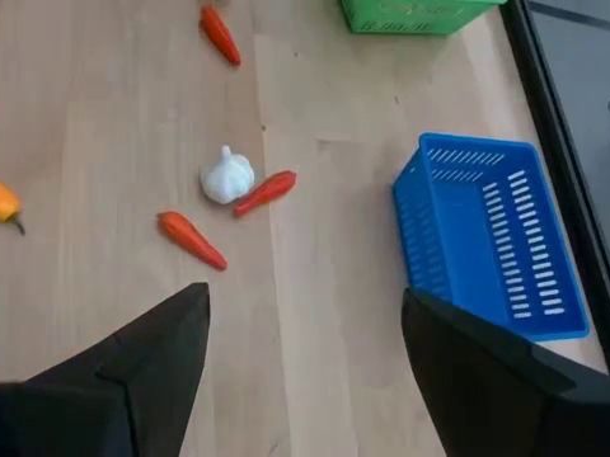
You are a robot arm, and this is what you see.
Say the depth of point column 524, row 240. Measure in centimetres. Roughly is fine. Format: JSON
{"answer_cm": 35}
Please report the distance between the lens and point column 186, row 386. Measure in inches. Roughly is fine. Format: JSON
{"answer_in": 3}
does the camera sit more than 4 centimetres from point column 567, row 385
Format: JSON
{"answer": true}
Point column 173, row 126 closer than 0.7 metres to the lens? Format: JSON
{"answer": true}
